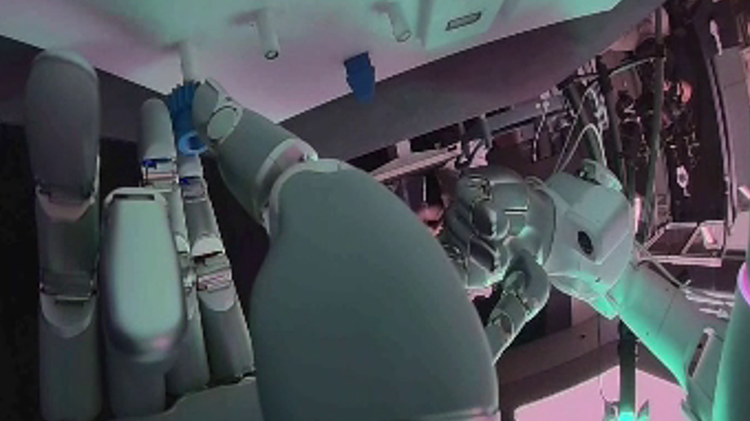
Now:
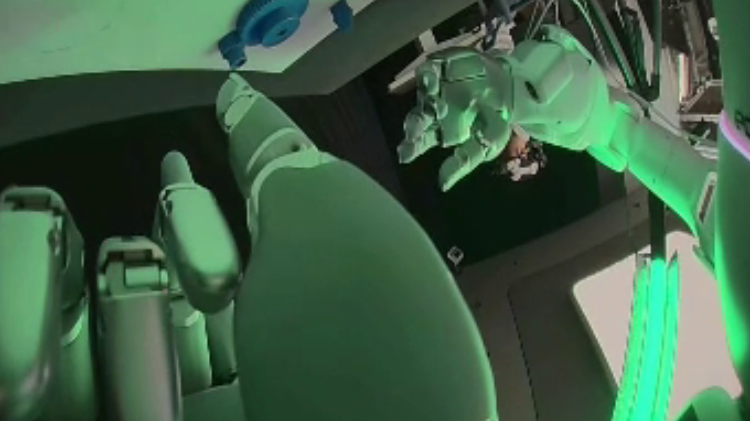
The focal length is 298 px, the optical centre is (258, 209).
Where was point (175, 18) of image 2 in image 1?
out of view
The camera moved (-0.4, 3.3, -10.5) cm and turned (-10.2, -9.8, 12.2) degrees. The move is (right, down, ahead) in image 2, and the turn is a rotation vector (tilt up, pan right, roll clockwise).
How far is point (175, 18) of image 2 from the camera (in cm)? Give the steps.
Same point in image 1: out of view, so can't triangulate
Depth by eye ≈ 17.3 cm
